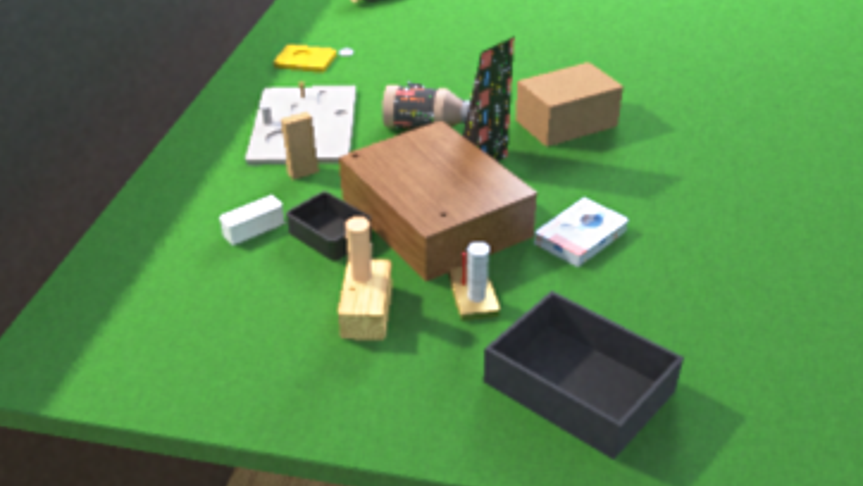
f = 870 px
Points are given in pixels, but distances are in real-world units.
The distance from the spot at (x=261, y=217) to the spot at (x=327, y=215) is 8.4cm.
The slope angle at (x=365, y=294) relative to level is 1°.
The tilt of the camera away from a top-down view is 52°.
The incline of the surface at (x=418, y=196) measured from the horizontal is 0°.
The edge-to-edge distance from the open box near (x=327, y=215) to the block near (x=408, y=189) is 0.9cm.
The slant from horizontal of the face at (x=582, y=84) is 2°.
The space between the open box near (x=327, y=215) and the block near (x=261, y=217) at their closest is 1.6cm.
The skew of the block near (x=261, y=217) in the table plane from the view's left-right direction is 37°.
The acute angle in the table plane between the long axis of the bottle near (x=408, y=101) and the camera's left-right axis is 12°.
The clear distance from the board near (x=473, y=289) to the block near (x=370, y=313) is 6.5cm.
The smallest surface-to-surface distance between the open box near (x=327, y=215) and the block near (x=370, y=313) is 4.7cm.
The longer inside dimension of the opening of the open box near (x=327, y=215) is 8.1cm.
